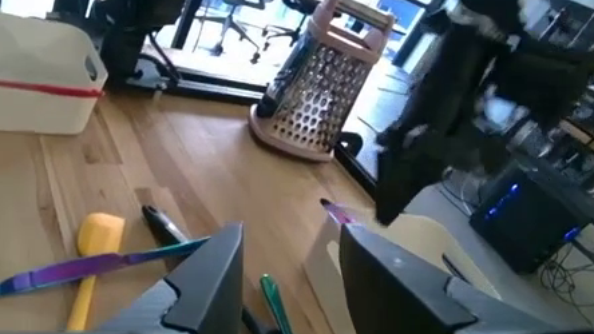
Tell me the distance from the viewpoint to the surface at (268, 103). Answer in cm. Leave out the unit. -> 70.1
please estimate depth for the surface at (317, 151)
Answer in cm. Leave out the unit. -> 73.7
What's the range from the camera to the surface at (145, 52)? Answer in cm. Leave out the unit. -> 69.5
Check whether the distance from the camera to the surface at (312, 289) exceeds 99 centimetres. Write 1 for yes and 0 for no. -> 0
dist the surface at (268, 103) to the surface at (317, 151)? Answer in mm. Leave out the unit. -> 118
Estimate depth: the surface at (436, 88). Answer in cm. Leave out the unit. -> 41.2
